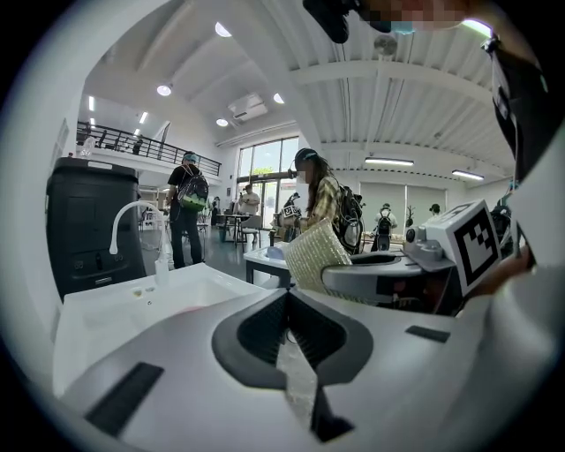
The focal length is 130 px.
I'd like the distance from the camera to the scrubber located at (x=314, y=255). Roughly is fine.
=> 0.15 meters
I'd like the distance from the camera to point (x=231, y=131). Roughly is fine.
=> 5.55 meters
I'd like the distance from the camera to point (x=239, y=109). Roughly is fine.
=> 4.15 meters
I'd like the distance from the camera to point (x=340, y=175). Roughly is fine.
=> 4.34 meters
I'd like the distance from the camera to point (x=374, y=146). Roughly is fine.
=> 2.40 meters
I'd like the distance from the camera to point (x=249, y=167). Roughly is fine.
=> 6.26 meters
